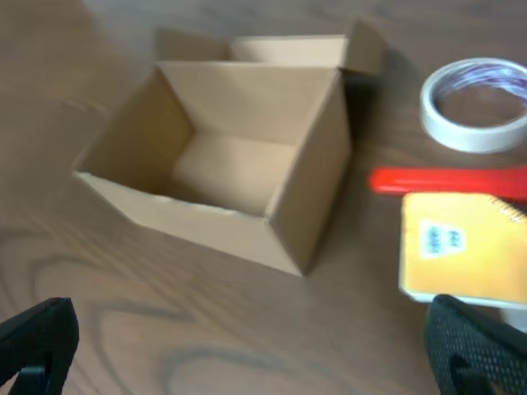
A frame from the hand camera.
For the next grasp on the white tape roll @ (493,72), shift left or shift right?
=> right
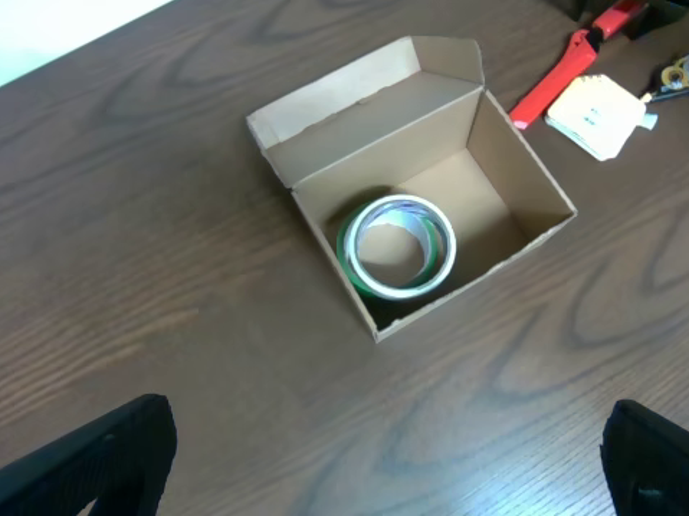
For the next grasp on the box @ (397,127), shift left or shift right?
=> right
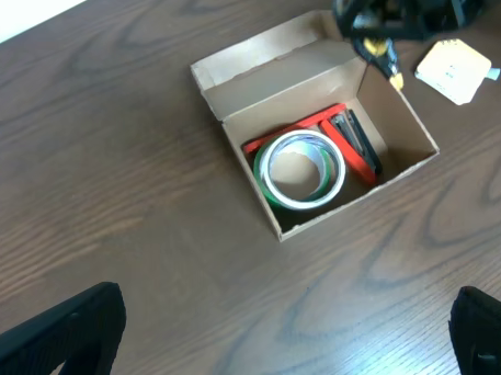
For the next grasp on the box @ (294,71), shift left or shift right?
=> right
